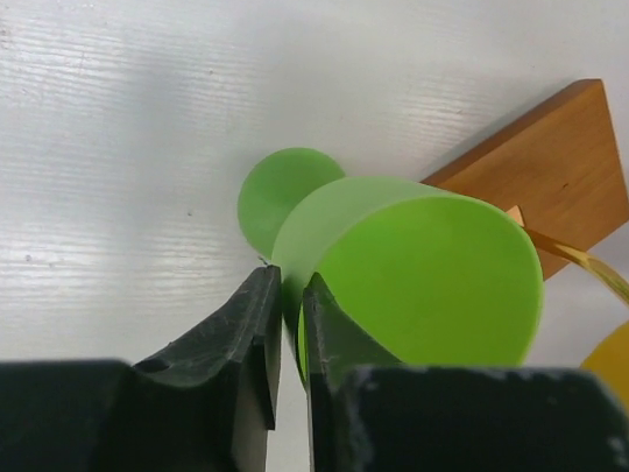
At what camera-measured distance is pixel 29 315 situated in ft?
0.868

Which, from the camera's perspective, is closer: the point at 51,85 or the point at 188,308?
the point at 51,85

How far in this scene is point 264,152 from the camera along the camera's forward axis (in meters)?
0.279

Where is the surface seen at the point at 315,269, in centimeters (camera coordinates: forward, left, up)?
(13.5, 0.0, -1.0)

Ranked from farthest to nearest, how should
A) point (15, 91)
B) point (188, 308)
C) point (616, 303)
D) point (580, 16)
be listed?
point (616, 303)
point (580, 16)
point (188, 308)
point (15, 91)

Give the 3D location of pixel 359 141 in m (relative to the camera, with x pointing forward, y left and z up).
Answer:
(0.295, -0.029, 0.061)

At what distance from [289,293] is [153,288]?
0.169 metres

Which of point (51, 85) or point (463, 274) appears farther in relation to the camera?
point (51, 85)

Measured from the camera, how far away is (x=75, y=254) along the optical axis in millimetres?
262

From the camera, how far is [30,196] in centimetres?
24.6

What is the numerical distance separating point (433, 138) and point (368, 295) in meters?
0.166

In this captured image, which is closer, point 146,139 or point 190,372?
point 190,372

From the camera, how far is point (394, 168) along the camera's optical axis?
30.9 centimetres

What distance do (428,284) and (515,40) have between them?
22.1 cm

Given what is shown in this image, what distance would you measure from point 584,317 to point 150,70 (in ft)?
1.335

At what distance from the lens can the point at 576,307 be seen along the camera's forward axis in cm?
40.5

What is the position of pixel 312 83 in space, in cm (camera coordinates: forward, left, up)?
(27.5, 0.1, 9.3)

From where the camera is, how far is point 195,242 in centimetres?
28.2

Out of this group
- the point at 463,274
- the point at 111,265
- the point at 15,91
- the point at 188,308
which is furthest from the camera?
the point at 188,308

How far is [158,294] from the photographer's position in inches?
11.21

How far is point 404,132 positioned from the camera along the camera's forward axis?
30.2 cm

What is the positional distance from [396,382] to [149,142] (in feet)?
0.832

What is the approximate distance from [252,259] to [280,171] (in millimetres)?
60
